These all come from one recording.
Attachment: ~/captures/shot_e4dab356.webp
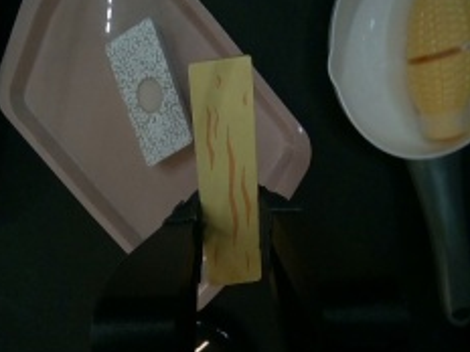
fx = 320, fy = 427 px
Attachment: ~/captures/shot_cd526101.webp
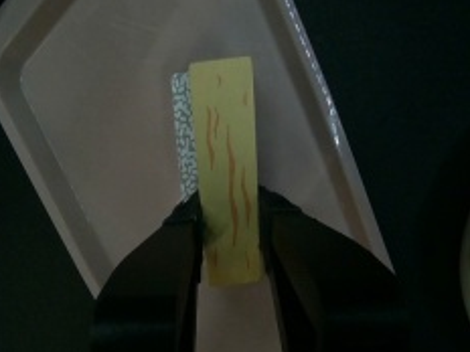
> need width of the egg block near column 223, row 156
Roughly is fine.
1 inch
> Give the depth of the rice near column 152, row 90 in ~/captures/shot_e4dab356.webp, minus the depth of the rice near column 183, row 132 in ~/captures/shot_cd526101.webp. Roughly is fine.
3 inches
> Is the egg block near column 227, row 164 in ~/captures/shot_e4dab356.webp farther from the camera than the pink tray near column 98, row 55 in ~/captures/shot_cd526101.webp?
Nope
